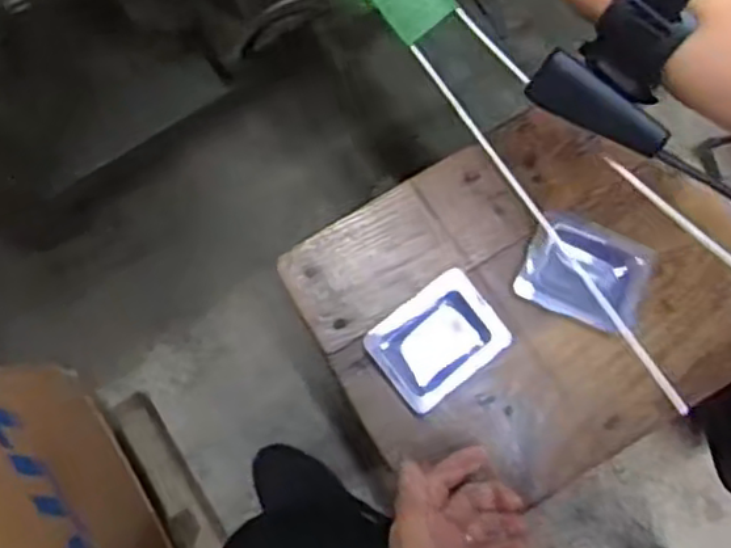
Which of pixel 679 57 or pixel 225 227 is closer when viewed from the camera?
pixel 679 57

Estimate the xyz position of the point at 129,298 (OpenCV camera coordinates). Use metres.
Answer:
(-0.299, 0.030, 1.109)

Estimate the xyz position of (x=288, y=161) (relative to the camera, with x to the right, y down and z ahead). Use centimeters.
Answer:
(-10.3, -15.1, 115.2)

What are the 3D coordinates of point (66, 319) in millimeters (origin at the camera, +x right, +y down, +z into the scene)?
(-368, 54, 1082)

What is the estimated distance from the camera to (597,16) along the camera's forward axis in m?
0.379

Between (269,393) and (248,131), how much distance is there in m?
0.342

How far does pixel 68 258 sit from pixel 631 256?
0.720 meters

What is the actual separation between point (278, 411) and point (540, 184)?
0.521m

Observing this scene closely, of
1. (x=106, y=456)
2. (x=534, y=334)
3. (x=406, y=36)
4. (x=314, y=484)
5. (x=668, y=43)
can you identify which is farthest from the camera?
(x=314, y=484)

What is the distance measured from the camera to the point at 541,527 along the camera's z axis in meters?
1.061

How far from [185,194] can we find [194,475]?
35.2cm

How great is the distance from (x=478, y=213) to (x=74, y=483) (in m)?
0.385

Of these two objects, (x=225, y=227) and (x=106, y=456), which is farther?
(x=225, y=227)

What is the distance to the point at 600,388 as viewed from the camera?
2.081ft

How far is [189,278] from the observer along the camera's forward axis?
1.135 metres

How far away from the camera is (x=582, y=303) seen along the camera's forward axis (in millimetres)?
629

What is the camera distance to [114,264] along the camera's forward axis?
1098mm

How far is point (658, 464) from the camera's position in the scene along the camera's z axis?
110.2cm

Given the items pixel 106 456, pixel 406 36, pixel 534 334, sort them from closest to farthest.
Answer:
pixel 406 36
pixel 534 334
pixel 106 456

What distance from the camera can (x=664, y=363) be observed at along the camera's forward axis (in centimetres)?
65.3

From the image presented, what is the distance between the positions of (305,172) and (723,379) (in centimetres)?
65.7

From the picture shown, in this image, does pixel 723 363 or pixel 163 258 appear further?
pixel 163 258

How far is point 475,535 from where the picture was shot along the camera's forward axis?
58.4cm
